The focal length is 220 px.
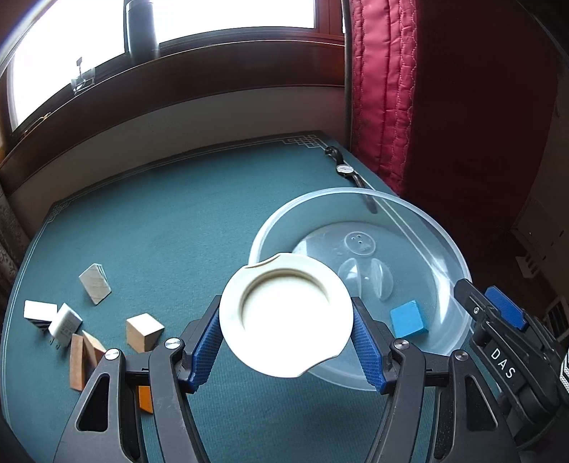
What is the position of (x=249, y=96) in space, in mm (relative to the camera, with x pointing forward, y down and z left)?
(412, -292, 74)

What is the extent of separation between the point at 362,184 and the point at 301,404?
1.002 ft

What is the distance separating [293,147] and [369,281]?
330 mm

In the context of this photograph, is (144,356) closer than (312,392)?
Yes

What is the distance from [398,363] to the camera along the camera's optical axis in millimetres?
65

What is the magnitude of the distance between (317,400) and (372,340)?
0.341 ft

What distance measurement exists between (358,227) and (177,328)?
0.766ft

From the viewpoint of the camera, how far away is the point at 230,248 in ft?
0.814

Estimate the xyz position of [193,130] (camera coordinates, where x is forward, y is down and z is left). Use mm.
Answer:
(422, -224, 200)

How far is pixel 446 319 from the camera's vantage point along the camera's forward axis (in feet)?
0.545

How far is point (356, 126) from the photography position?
0.401 m

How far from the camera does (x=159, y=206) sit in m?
0.310

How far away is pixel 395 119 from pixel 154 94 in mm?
456

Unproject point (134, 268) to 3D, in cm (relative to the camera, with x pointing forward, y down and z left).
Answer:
(22.5, 4.4, 18.5)

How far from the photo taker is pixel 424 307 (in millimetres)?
184

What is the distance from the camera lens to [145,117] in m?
0.359

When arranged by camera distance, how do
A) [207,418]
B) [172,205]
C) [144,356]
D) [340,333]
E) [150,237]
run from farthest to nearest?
[172,205]
[150,237]
[207,418]
[340,333]
[144,356]

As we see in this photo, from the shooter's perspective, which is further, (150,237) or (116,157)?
(116,157)

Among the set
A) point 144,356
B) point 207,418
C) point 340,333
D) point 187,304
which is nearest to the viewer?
point 144,356

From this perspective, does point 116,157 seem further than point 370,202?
Yes

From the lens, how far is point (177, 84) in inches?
13.32

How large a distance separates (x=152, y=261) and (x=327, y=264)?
0.205 meters

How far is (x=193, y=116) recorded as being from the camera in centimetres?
40.1
